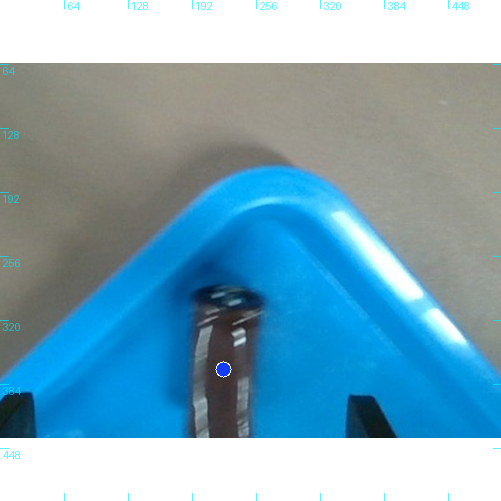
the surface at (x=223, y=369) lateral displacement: 1 centimeter right.
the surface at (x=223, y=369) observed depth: 19 centimeters.
